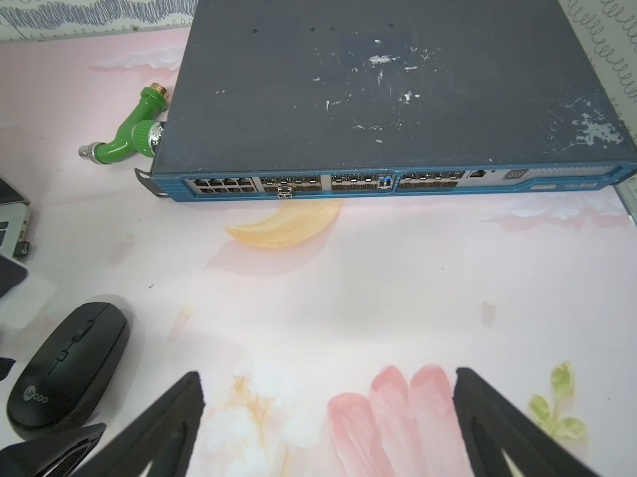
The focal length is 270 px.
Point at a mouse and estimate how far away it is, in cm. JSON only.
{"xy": [63, 381], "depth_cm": 20.2}
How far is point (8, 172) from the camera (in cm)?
31.2
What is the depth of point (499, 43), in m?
0.297
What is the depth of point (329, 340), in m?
0.233
